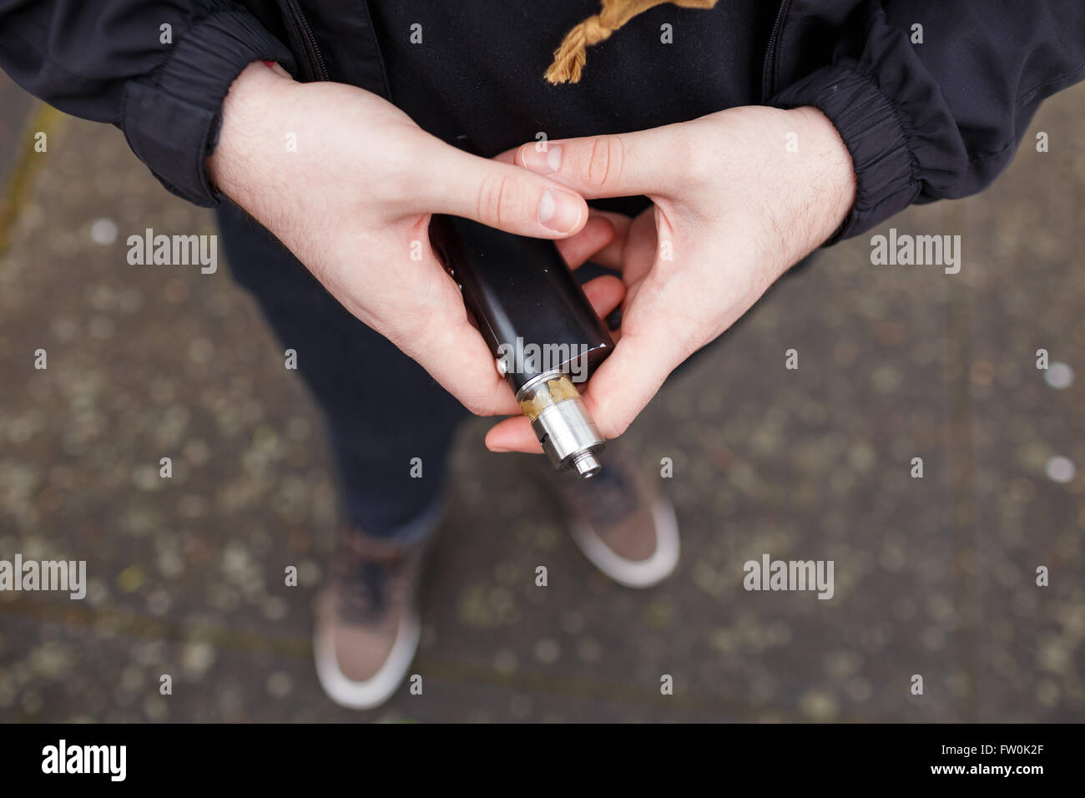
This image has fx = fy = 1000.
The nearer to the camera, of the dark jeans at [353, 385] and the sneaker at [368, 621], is the dark jeans.
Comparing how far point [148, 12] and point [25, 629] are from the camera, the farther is point [25, 629].
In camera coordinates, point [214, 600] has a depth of 1218 mm.
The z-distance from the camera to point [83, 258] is 1377 mm.
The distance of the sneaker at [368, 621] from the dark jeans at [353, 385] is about 370 mm.
